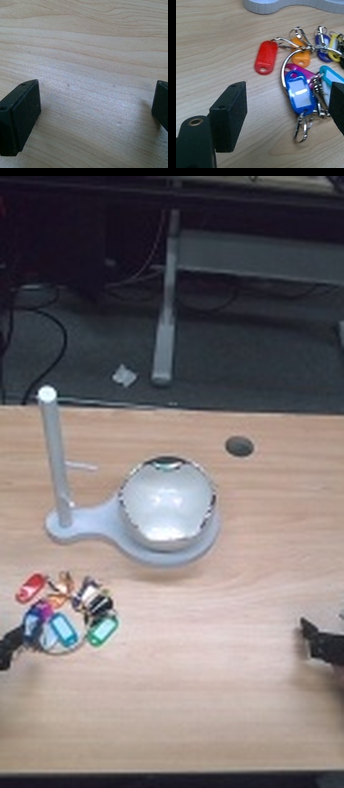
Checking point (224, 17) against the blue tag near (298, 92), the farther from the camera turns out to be point (224, 17).
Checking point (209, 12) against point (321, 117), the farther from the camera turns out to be point (209, 12).
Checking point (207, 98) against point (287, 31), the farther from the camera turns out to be point (287, 31).
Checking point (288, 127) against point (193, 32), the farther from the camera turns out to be point (193, 32).
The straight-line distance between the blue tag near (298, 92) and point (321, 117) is 3.2 cm.
